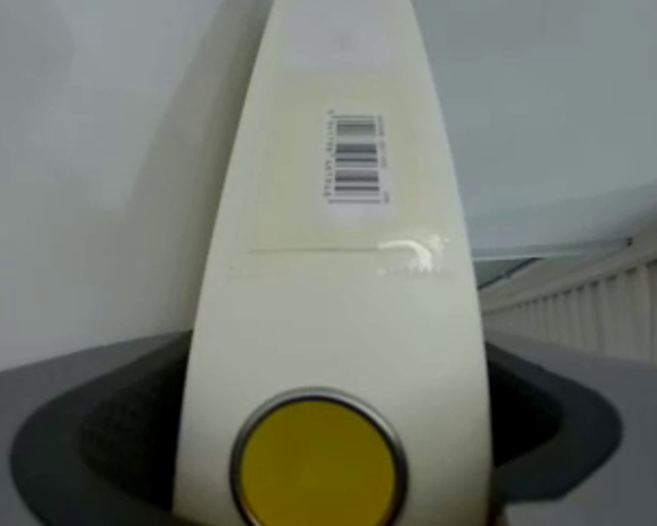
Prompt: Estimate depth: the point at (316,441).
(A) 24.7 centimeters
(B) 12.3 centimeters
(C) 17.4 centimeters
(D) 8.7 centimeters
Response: D

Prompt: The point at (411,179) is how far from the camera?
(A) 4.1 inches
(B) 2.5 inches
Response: A

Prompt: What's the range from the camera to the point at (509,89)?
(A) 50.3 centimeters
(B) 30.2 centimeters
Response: A

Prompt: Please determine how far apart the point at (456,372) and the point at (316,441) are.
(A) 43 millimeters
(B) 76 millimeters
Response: A

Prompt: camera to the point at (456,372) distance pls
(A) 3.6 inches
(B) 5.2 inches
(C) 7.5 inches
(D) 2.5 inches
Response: A

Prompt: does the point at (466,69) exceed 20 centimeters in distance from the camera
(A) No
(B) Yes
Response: B

